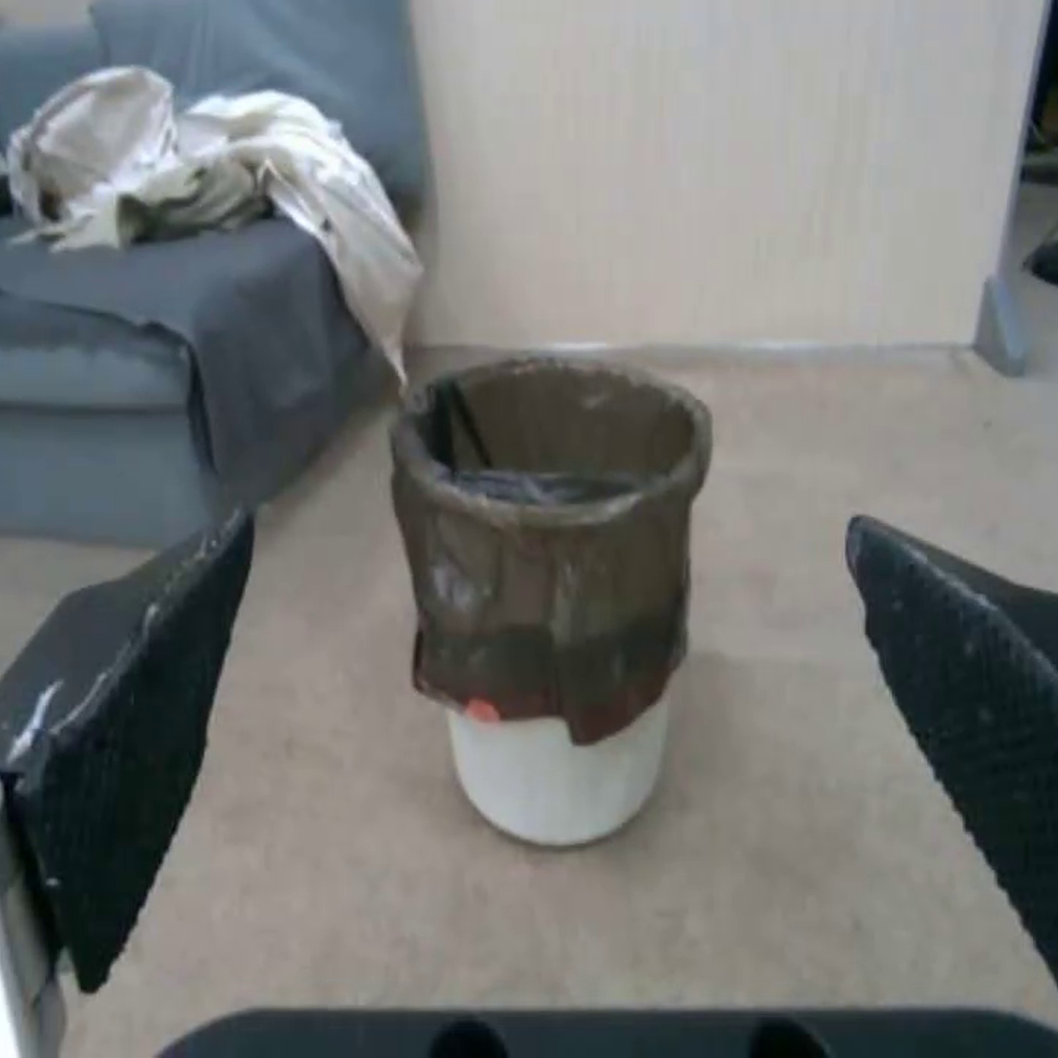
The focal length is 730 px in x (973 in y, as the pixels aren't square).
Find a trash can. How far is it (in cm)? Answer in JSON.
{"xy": [554, 597], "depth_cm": 49.1}
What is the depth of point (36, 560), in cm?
102.6
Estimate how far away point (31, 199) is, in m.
1.355
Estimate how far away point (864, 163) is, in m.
1.325
